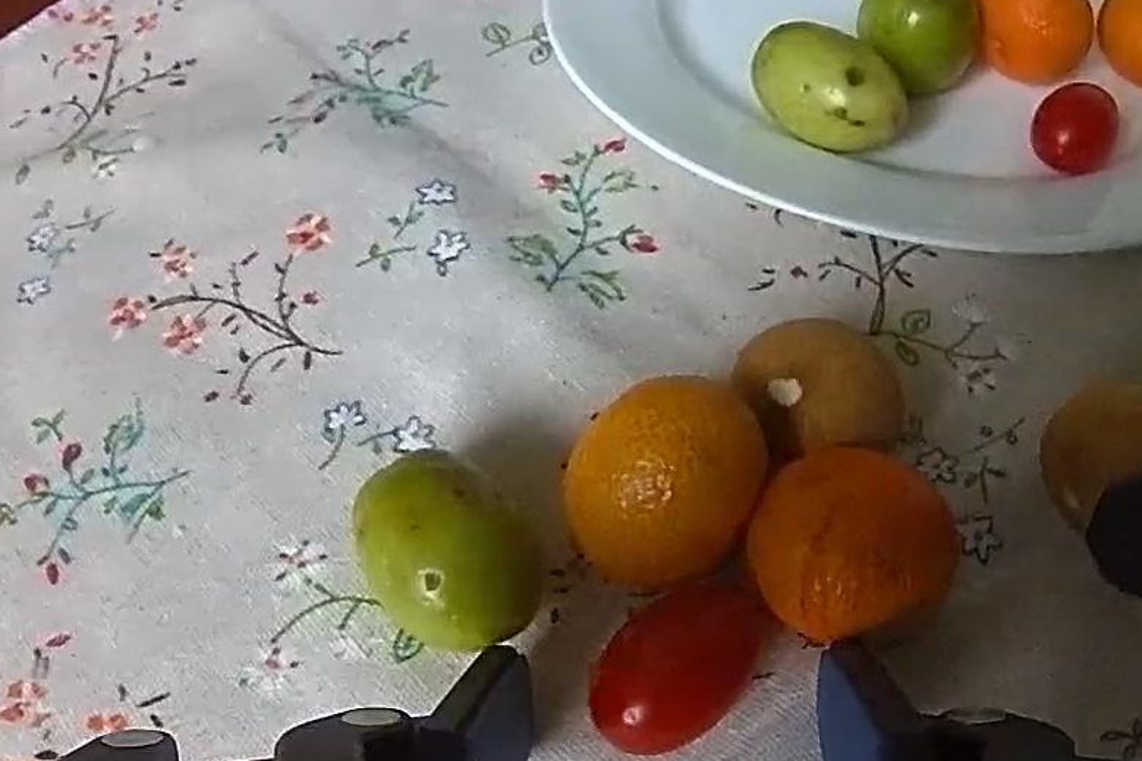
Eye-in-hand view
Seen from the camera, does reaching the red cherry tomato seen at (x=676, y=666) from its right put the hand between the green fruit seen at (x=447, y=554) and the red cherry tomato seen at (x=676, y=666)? no
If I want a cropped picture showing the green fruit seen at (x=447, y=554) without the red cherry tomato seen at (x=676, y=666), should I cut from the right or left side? right
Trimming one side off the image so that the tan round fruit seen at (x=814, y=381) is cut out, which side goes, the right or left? right
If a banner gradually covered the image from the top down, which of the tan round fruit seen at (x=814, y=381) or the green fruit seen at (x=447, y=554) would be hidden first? the tan round fruit
